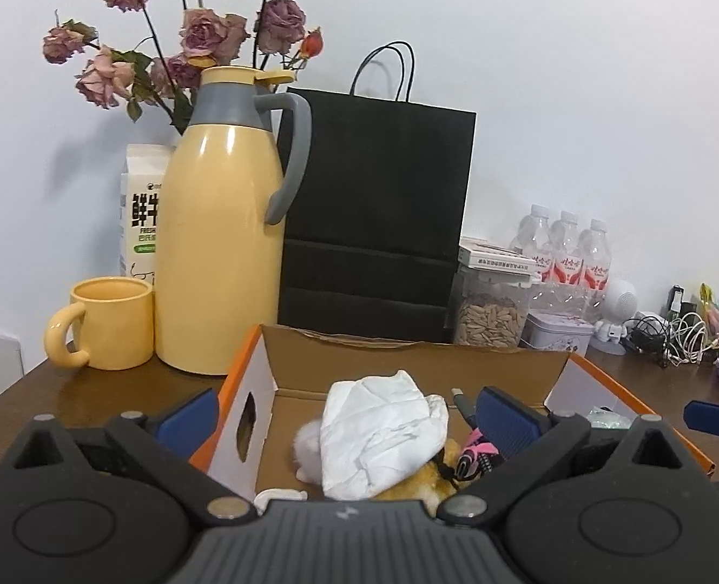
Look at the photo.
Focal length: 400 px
- Where along the depth axis is the yellow thermos jug at (221,232), counting from the camera? Roughly is fine. Reply in plain English.
- Roughly 36 centimeters from the viewpoint.
- Where along the depth axis is the surface at (345,167), counting from the camera? Roughly is fine. Reply in plain English.
- Roughly 50 centimeters from the viewpoint.
- Where along the depth axis is the orange-sided cardboard box at (405,349), counting from the camera? Roughly is fine. Reply in plain English.
- Roughly 37 centimeters from the viewpoint.
- Where along the depth axis is the surface at (410,383), counting from the camera? Roughly is fine. Reply in plain English.
- Roughly 27 centimeters from the viewpoint.
- Where along the depth axis is the crumpled white cloth at (378,432), counting from the camera? Roughly is fine. Reply in plain English.
- Roughly 22 centimeters from the viewpoint.
- Where along the depth axis is the surface at (455,359), counting from the camera? Roughly is fine. Reply in plain English.
- Roughly 38 centimeters from the viewpoint.
- Say the depth of the black paper bag at (378,211). Roughly is fine. Reply in plain English.
- 51 centimeters, roughly.
- What is the depth value of the yellow plush at (416,486)? Roughly is fine. Reply in plain English.
- The yellow plush at (416,486) sits about 19 centimeters away.
